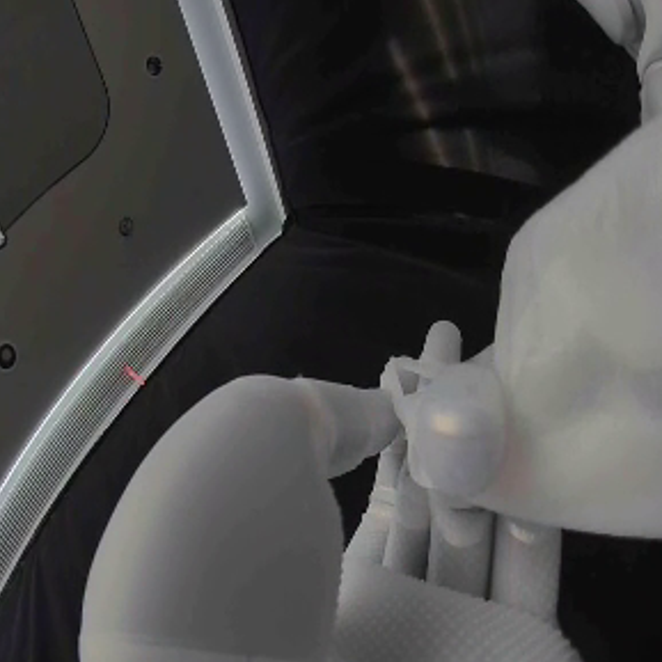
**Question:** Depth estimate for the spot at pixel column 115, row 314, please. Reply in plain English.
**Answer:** Close to 1051 mm.

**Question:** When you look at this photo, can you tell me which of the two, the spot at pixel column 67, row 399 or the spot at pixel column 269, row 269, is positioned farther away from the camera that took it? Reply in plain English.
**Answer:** The spot at pixel column 269, row 269 is further.

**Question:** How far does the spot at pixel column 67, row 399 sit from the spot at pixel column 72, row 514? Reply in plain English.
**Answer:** Best guess: 353 mm.

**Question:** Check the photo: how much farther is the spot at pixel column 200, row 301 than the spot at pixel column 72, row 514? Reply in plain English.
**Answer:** Around 533 mm, I think.

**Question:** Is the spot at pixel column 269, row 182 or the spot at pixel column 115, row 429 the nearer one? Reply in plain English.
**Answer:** Looks like the spot at pixel column 115, row 429.

